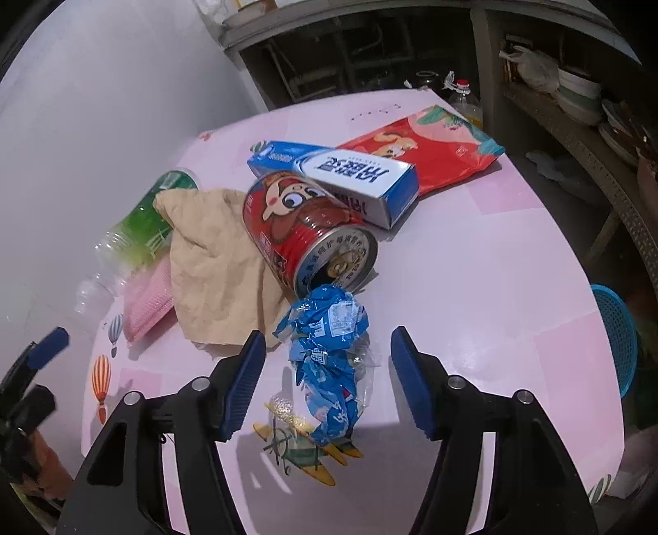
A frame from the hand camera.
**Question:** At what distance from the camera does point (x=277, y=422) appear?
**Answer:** 13.9 cm, roughly.

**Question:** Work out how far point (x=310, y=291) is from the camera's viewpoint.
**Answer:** I'd say 14.7 cm.

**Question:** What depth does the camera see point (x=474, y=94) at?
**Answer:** Roughly 74.0 cm from the viewpoint.

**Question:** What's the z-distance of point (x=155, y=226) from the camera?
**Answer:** Around 22.9 cm.

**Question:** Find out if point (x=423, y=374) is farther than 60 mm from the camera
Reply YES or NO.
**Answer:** YES.

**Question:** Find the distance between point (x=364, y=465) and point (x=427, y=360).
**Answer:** The distance is about 7.9 cm.

